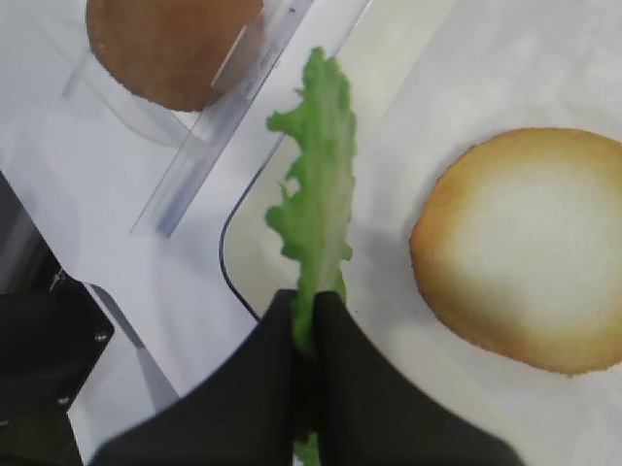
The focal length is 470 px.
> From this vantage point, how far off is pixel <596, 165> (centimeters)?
About 17.7 centimeters from the camera.
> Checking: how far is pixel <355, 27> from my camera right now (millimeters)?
231 millimeters or so.
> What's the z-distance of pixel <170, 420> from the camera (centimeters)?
Around 6.3 centimeters.
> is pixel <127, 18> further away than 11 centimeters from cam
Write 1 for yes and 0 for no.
1
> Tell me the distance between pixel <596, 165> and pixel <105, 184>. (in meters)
0.322 meters or so.
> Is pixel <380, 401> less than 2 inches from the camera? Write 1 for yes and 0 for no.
0
